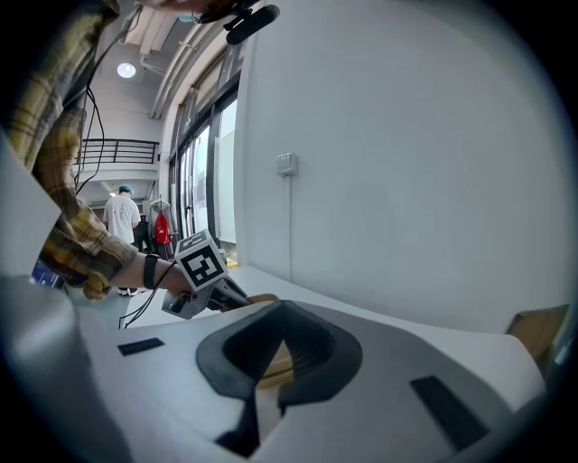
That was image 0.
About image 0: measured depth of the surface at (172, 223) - 2514 mm
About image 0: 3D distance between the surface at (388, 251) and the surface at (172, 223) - 3557 mm
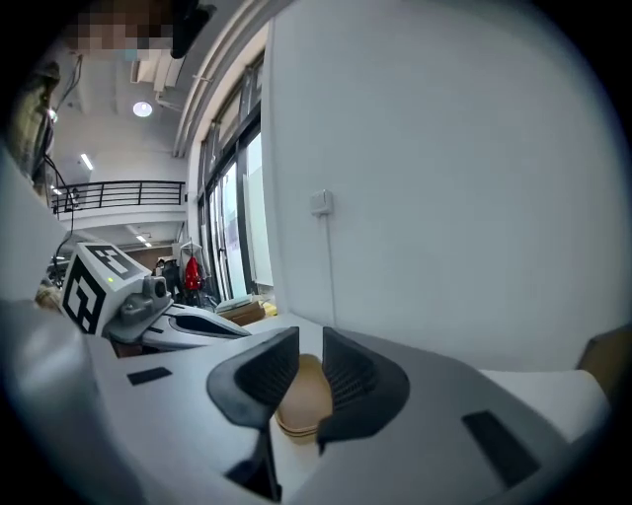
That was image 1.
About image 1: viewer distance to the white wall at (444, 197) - 320 mm
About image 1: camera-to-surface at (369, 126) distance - 415 mm
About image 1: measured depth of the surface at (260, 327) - 621 mm
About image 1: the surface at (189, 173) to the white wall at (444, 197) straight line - 4671 mm
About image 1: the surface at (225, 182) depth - 1993 mm
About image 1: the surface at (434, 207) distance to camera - 343 mm
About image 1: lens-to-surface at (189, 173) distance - 2845 mm
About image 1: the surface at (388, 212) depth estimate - 430 mm
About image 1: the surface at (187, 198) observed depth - 2936 mm
